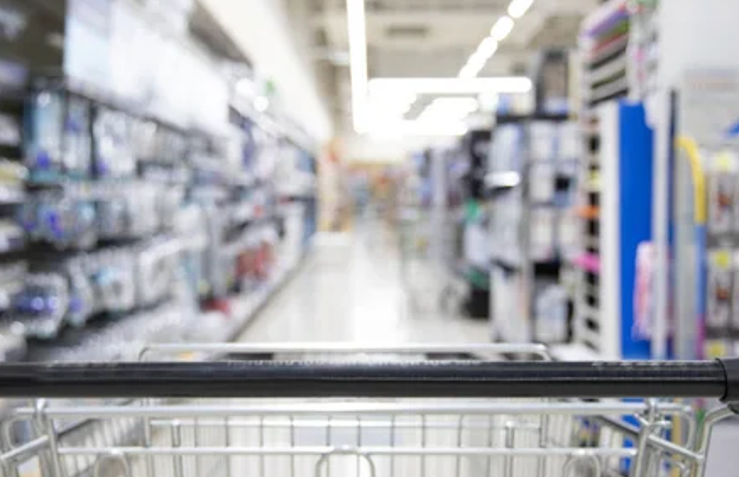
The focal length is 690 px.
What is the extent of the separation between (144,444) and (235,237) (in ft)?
21.2

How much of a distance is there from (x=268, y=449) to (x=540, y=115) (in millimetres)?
4928

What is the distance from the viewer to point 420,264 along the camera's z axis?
41.9 ft

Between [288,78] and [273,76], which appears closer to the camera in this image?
[273,76]

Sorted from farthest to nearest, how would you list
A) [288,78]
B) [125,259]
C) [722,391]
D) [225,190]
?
[288,78], [225,190], [125,259], [722,391]

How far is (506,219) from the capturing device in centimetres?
574

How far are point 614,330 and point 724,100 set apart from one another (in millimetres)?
953

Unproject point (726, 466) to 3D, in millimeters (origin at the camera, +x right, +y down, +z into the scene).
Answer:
(1143, 731, 2294)

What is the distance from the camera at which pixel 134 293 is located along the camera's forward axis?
3774 mm

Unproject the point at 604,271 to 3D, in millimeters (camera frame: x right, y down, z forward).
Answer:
(960, 136, 2907)

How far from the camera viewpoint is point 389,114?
21.0 metres

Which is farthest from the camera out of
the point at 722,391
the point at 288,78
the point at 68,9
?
the point at 288,78

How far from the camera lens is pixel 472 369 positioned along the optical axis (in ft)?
2.77

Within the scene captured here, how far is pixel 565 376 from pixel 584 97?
10.2ft

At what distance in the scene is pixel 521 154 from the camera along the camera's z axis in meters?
5.29

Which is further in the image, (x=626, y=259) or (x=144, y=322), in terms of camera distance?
(x=144, y=322)

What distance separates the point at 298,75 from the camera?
12.8m

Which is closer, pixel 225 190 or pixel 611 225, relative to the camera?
pixel 611 225

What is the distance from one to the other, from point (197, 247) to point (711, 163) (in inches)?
148

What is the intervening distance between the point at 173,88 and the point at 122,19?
98cm

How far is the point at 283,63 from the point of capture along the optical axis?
1065 cm

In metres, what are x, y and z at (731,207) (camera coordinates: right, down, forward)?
(1.18, -0.10, 2.36)

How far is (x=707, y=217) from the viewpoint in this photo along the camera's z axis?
2.37 meters
